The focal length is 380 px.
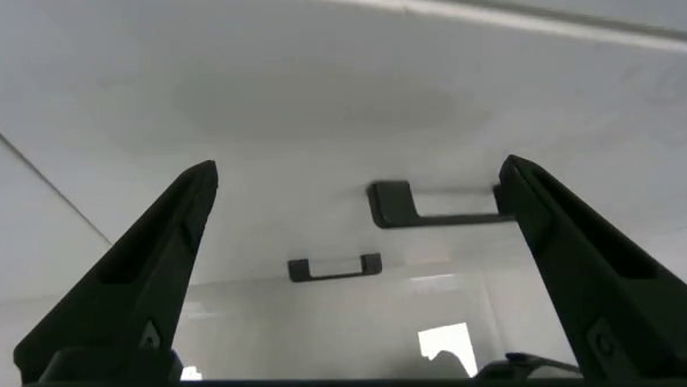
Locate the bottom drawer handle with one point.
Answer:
(335,267)

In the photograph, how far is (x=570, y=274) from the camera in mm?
94

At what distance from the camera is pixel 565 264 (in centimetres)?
9.6

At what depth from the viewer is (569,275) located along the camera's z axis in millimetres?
95

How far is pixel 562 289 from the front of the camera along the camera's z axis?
9.7 centimetres
